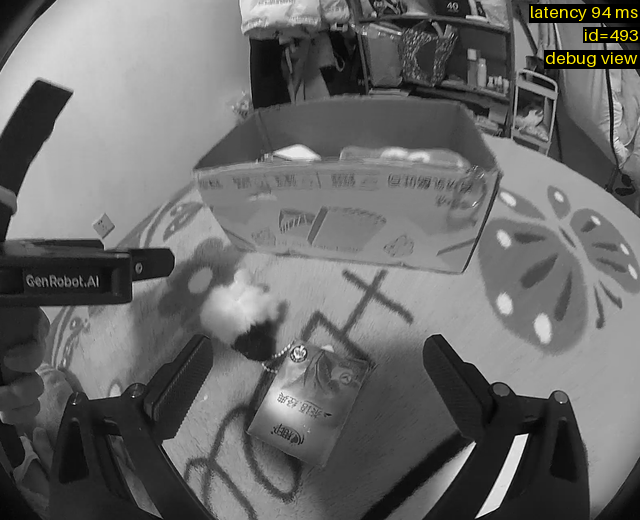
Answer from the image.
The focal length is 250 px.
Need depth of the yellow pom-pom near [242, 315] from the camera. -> 168 millimetres, roughly.
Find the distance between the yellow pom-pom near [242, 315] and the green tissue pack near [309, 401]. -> Roughly 75 millimetres.
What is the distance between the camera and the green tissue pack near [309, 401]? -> The depth is 131 millimetres.
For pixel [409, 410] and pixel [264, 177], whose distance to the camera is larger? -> Pixel [264, 177], I'd say.
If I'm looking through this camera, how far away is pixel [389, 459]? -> It's roughly 121 millimetres from the lens.
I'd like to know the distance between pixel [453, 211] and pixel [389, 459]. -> Just about 174 millimetres.
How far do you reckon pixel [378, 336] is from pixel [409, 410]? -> Just about 63 millimetres.
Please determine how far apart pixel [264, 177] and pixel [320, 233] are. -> Roughly 68 millimetres.
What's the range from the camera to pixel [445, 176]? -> 133 millimetres or so.
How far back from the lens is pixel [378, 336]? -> I'd say 183 millimetres.
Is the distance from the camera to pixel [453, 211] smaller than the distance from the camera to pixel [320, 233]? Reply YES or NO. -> YES
